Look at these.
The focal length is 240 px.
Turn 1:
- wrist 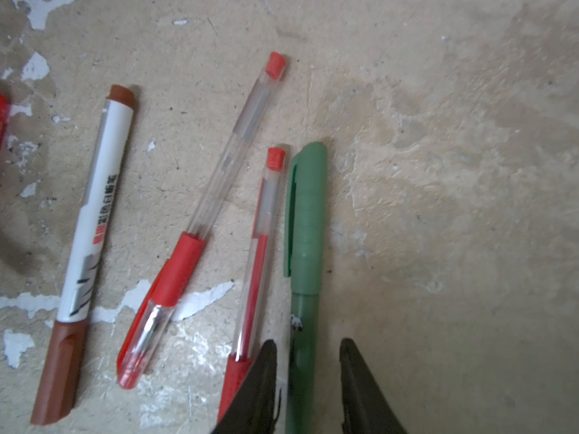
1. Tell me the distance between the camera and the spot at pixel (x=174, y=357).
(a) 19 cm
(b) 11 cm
(b) 11 cm
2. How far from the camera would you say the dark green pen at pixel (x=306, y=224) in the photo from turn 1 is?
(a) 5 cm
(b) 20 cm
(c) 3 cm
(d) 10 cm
(d) 10 cm
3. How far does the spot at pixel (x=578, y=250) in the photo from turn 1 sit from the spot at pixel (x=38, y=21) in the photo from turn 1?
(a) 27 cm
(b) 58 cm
(a) 27 cm
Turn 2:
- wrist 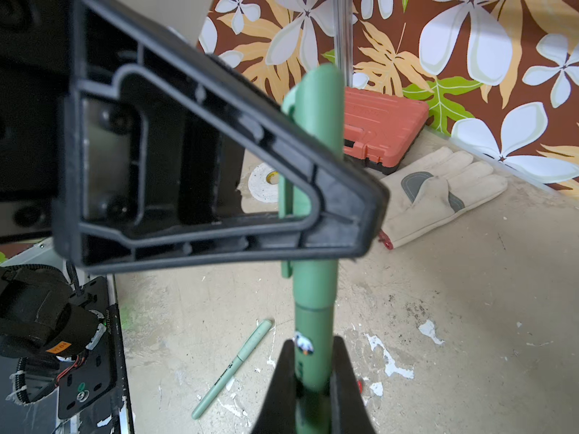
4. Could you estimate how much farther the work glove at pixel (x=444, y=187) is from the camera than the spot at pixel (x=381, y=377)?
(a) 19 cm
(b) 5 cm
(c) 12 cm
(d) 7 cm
(c) 12 cm
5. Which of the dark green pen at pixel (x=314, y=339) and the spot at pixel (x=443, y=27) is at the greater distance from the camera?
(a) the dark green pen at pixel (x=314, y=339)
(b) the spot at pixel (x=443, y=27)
(b) the spot at pixel (x=443, y=27)
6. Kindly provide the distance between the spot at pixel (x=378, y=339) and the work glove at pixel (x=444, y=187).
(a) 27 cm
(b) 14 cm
(a) 27 cm
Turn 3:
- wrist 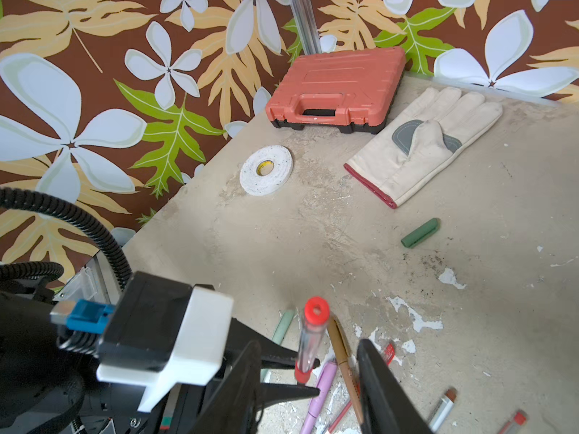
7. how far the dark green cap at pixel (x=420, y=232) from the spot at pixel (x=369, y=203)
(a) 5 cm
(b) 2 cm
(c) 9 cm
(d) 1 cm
(c) 9 cm
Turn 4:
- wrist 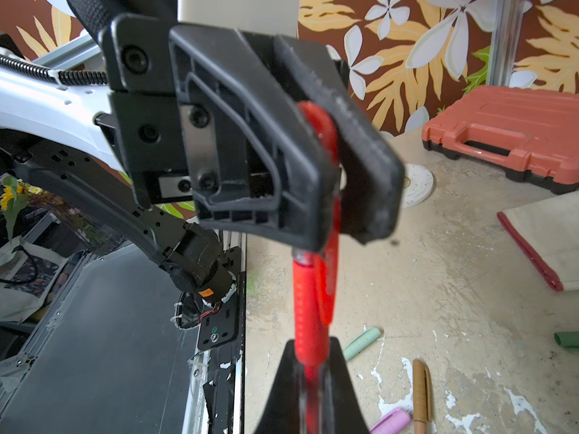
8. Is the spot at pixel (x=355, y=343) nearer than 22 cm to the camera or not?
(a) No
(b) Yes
(a) No
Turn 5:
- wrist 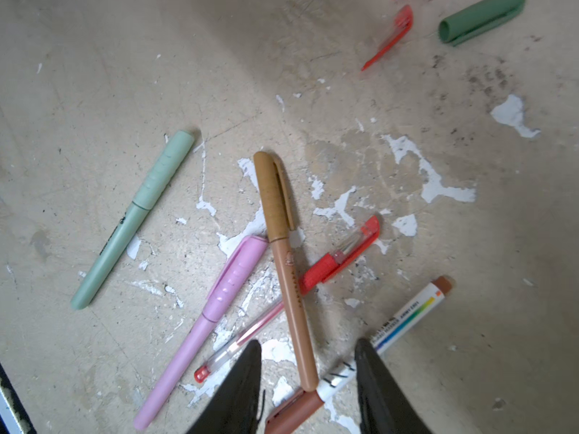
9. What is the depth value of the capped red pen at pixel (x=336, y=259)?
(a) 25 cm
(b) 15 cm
(b) 15 cm
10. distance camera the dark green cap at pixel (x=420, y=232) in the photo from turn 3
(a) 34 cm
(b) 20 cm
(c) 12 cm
(a) 34 cm
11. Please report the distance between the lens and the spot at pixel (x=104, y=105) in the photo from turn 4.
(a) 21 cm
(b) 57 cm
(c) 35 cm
(a) 21 cm
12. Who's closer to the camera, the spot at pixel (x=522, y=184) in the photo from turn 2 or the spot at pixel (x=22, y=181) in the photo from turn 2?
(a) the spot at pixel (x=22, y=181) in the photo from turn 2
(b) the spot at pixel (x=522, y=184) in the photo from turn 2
(a) the spot at pixel (x=22, y=181) in the photo from turn 2
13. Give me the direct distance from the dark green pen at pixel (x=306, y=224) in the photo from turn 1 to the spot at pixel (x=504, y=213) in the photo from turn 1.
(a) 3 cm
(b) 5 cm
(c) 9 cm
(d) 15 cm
(c) 9 cm
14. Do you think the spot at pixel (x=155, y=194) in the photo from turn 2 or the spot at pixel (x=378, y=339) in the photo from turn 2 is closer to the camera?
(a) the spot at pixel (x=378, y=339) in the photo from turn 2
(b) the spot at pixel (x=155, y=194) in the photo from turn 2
(b) the spot at pixel (x=155, y=194) in the photo from turn 2
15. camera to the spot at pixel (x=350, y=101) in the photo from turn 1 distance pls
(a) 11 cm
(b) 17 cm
(a) 11 cm
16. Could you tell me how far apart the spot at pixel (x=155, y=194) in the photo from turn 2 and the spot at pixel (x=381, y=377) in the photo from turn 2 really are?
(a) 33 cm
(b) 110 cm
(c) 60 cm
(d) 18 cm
(a) 33 cm
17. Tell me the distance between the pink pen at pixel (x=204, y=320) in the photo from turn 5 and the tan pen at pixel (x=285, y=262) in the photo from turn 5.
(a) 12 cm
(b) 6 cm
(b) 6 cm
